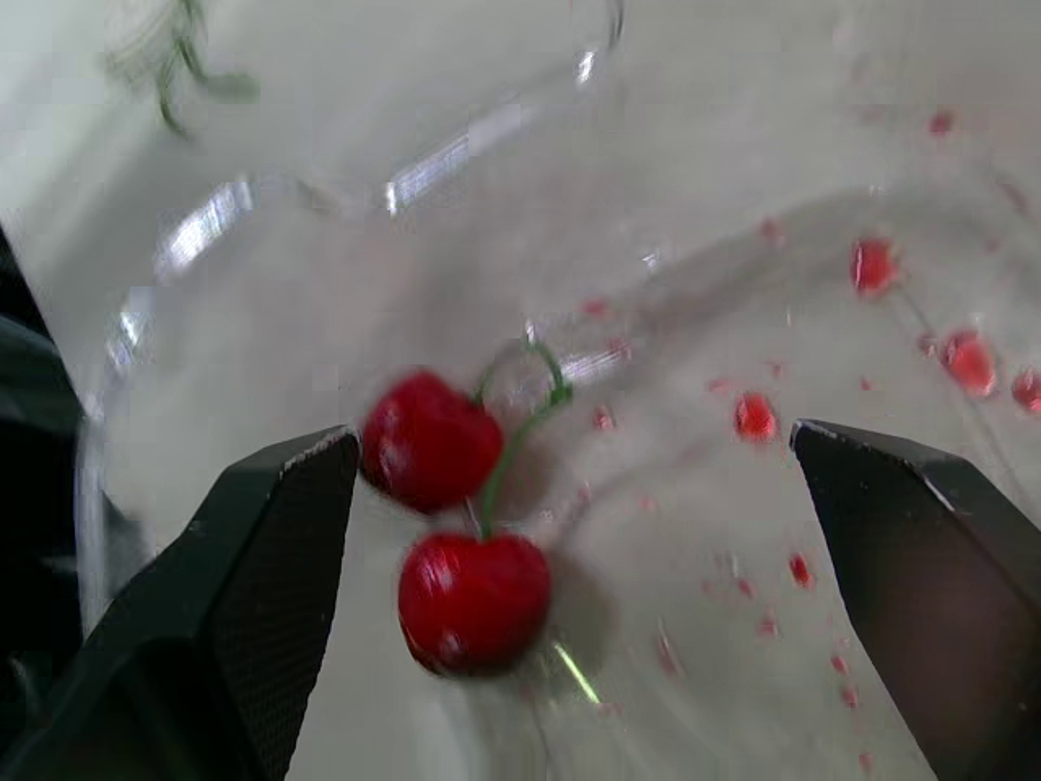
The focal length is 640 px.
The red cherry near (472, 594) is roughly 3.1 cm across.
